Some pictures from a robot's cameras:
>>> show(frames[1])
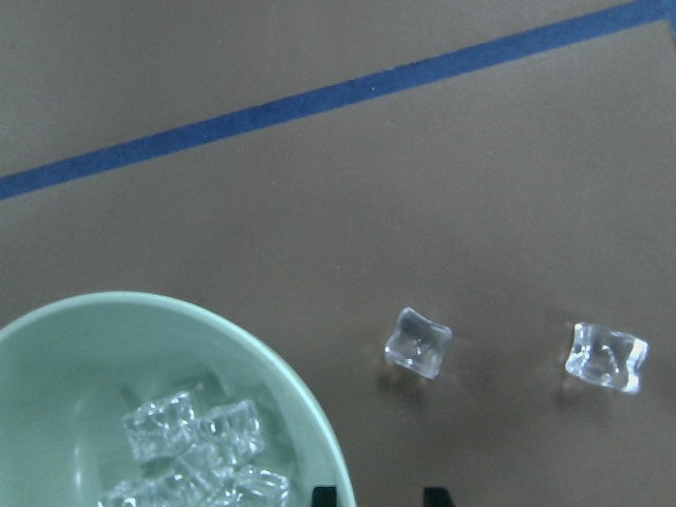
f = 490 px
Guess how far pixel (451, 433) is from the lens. ~17.3 cm
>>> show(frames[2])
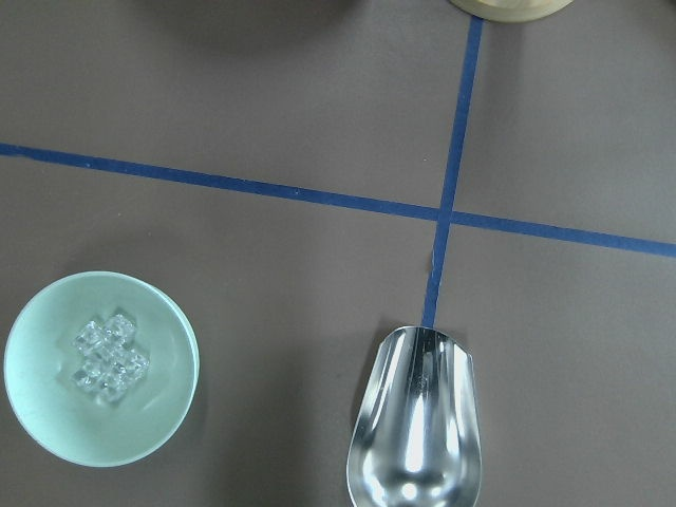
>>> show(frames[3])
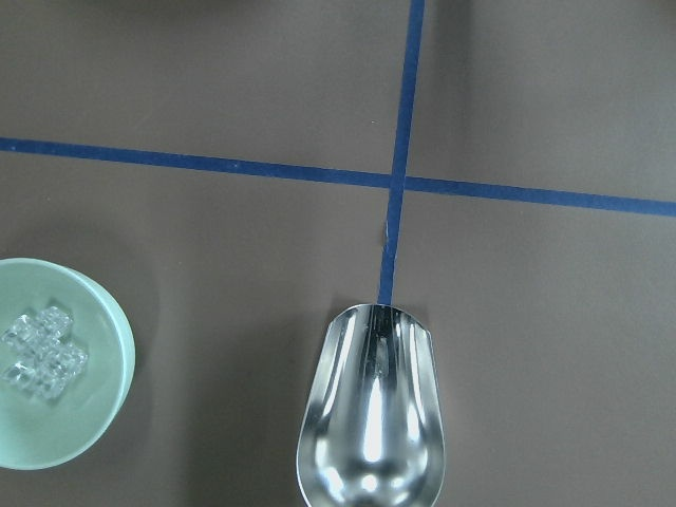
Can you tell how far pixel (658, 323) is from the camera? ~34.4 cm
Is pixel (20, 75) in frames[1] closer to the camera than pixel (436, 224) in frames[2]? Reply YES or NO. YES
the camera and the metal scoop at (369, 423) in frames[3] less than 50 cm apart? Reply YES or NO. YES
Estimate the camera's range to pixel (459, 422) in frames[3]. ~35.3 cm
